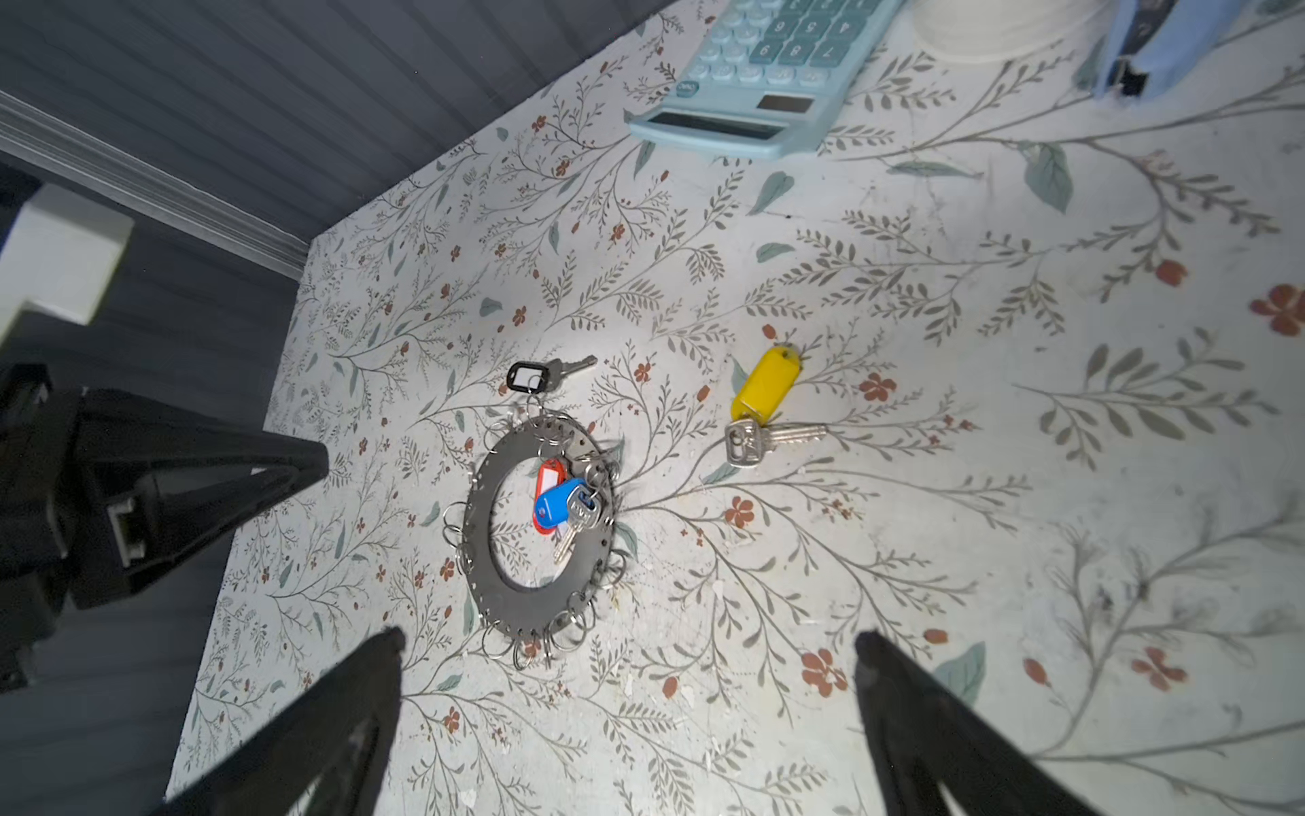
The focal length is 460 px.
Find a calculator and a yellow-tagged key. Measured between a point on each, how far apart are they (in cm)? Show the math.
Calculator: pixel (754, 103), depth ~ 27.7 cm
Yellow-tagged key: pixel (772, 378), depth ~ 25.1 cm
Offset across the image ~ 15.7 cm
Depth offset = 27.7 - 25.1 = 2.6 cm
Distance = sqrt(offset across the image**2 + depth offset**2) = sqrt(15.7**2 + 2.6**2) = 15.9 cm
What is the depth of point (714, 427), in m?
0.268
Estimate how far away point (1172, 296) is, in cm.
17.5
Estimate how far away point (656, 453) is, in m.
0.285
